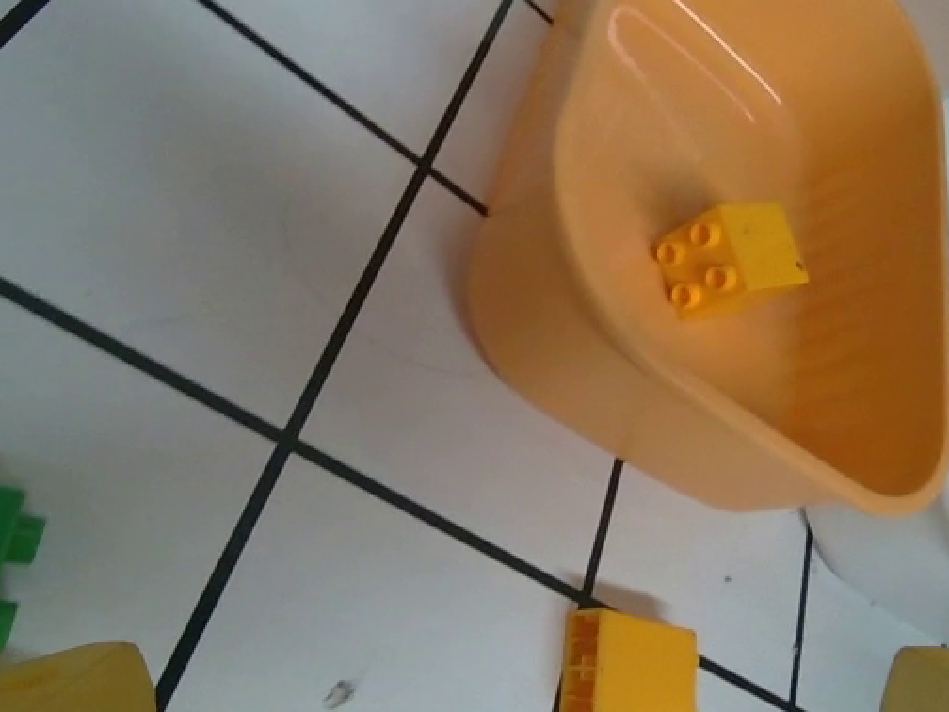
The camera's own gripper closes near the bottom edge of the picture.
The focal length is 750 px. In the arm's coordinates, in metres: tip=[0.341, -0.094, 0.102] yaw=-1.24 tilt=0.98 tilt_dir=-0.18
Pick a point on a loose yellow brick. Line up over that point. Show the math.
Loose yellow brick: at (627, 671)
Spot straight below the gripper: (266, 681)
Error right in the image: about 0.095 m
Error up in the image: about 0.002 m
Image right, in the arm's axes = (cos(yaw), sin(yaw)) = (cos(-1.24), sin(-1.24)) = (0.325, -0.946)
Image up, in the arm's axes = (-sin(yaw), cos(yaw)) = (0.946, 0.325)
Move = error right * image right + error up * image up = 0.095 * (0.325, -0.946) + 0.002 * (0.946, 0.325) = (0.033, -0.089) m
Target = tip + move = (0.341, -0.094) + (0.033, -0.089) = (0.374, -0.183) m
Distance to move = sqrt(0.033^2 + (-0.089)^2) = 0.095 m
Lined up before the move (within 0.02 m)? 0.095 >= 0.02, so no
